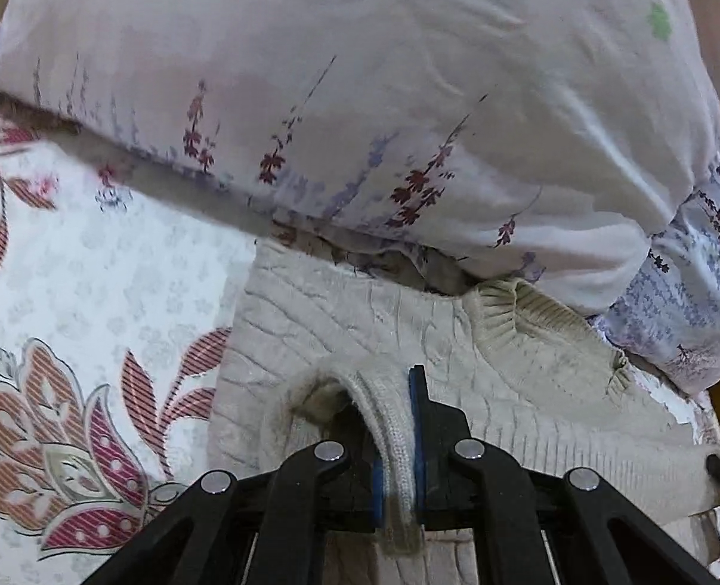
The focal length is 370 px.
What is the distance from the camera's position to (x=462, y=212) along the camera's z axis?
0.545ft

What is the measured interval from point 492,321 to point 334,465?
0.16 m

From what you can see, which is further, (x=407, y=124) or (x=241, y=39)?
(x=407, y=124)

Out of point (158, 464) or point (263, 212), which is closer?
point (158, 464)

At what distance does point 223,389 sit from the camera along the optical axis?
12.0 cm

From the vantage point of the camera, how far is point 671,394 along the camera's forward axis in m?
0.36

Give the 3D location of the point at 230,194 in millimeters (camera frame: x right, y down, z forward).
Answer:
(-69, -51, 182)

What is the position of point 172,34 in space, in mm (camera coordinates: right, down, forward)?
(-75, -96, 101)

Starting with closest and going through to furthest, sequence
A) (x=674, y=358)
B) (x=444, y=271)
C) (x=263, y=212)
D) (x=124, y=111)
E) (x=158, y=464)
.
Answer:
(x=158, y=464)
(x=124, y=111)
(x=263, y=212)
(x=444, y=271)
(x=674, y=358)

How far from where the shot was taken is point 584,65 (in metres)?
0.11

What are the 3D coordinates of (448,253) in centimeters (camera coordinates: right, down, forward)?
(5.0, -2.2, 20.2)

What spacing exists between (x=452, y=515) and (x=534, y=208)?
15.4 cm

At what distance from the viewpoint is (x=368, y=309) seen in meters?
0.18

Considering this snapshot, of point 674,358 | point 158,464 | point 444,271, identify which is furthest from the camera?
point 674,358

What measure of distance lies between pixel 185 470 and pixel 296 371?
0.06 m

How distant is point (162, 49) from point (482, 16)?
12.1 centimetres

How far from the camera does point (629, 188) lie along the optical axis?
0.543 ft

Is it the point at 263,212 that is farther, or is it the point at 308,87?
the point at 263,212

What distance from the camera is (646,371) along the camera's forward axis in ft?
1.15

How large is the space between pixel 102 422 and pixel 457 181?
0.17 metres

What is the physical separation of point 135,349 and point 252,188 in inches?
3.58

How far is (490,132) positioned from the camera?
13.6 centimetres

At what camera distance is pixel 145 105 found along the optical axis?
12.5 cm
